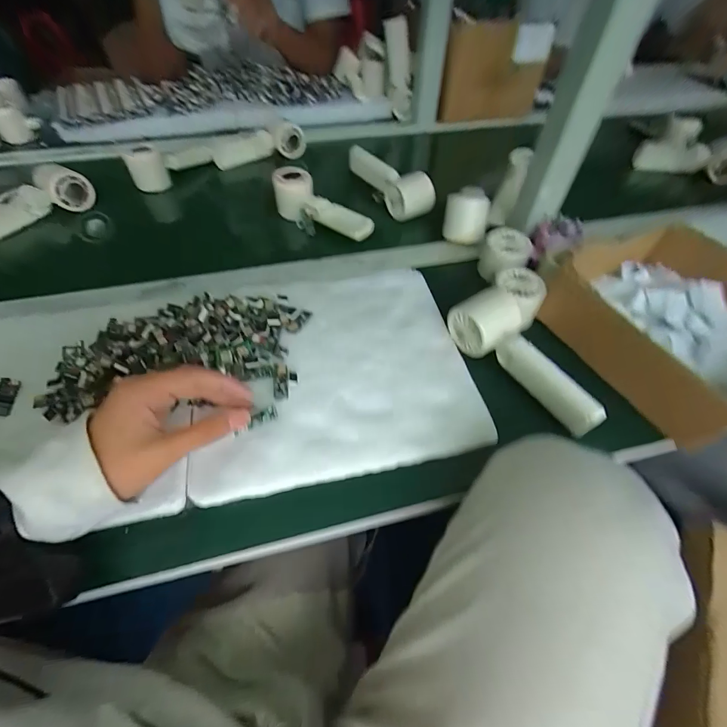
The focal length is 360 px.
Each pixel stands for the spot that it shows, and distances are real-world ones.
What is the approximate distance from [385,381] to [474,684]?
0.757 ft

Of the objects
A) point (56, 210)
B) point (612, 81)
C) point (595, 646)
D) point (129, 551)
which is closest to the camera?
point (595, 646)

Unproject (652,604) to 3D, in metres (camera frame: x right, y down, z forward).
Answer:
(0.160, 0.133, 0.197)

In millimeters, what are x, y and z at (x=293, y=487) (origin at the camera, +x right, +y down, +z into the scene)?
(-58, 105, 300)

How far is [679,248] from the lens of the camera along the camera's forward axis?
43.8 cm

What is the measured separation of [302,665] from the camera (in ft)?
1.132

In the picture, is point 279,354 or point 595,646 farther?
point 279,354

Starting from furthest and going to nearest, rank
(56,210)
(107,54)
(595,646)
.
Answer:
(107,54)
(56,210)
(595,646)

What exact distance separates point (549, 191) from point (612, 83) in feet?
0.364

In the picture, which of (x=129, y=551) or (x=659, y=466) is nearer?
(x=129, y=551)

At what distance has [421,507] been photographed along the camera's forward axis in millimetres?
299

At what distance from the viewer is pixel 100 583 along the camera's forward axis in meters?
0.255

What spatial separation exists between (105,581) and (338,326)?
0.954 ft

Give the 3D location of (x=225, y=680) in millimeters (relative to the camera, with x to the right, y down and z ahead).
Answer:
(-132, 302, 340)

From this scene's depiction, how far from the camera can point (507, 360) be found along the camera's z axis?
0.354 m

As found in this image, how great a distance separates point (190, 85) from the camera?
68.7 cm

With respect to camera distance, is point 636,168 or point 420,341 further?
point 636,168

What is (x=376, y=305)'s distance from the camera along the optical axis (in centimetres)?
42.1

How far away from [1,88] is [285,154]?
0.563 metres

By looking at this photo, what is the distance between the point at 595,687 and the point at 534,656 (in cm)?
2.9

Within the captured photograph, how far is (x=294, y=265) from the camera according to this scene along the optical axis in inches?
18.75

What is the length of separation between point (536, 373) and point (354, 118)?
27.18 inches

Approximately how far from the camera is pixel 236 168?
2.169 feet
